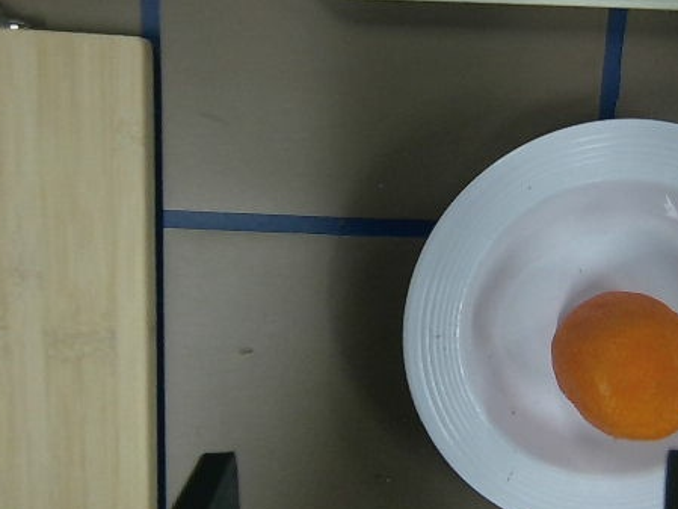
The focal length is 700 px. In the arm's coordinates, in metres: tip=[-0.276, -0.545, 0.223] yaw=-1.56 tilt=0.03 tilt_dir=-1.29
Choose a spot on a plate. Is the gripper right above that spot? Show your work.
Plate: at (650, 207)
Going straight down, the gripper lands at: (408, 292)
Gap right in the image ≈ 0.127 m
Gap up in the image ≈ 0.039 m
Image right, in the arm's axes = (cos(yaw), sin(yaw)) = (cos(-1.56), sin(-1.56)) = (0.011, -1.000)
Image up, in the arm's axes = (-sin(yaw), cos(yaw)) = (1.000, 0.011)
Move = gap right · image right + gap up · image up = 0.127 · (0.011, -1.000) + 0.039 · (1.000, 0.011) = (0.040, -0.127) m
Goal = tip + move = (-0.276, -0.545) + (0.040, -0.127) = (-0.236, -0.672) m
Length of the move = √(0.040² + (-0.127)²) = 0.133 m
Lined up (within 0.02 m)? 0.133 ≥ 0.02, so no
